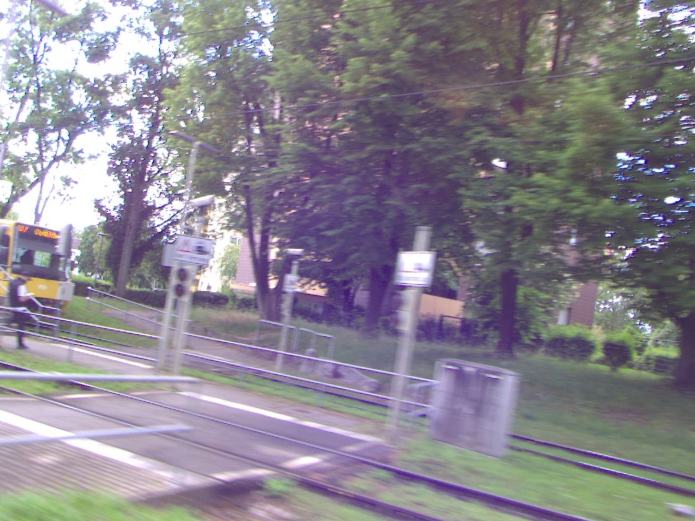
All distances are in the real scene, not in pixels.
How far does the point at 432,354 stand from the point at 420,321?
12330 millimetres

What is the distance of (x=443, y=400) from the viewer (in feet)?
31.2

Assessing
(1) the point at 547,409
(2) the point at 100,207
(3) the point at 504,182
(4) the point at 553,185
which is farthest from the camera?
(2) the point at 100,207

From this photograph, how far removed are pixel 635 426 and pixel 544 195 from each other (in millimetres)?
5617

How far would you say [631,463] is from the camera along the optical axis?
10850 mm

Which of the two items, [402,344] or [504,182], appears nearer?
[504,182]

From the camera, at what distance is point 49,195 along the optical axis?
114ft

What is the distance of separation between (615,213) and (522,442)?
541 cm

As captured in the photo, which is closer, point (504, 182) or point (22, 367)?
point (22, 367)

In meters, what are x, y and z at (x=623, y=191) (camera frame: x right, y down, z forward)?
(6.66, -1.58, 15.04)

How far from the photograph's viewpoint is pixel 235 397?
11.5 meters

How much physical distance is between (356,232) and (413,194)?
237 cm

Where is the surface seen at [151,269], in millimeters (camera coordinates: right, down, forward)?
(-11792, 548, 35898)

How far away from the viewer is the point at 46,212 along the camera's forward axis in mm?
30304

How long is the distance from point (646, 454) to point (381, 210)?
9.85m

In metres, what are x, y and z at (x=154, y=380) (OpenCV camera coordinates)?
(-3.94, 2.37, 12.09)

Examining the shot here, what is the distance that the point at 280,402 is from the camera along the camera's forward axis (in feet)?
38.0

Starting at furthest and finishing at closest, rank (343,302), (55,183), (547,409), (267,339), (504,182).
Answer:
(55,183) → (343,302) → (267,339) → (504,182) → (547,409)

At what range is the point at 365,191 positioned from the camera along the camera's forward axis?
1869 cm

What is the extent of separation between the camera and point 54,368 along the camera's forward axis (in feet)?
38.9

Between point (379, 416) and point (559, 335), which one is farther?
point (559, 335)

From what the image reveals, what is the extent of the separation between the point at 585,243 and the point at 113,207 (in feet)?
106

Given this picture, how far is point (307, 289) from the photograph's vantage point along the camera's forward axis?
4157 cm
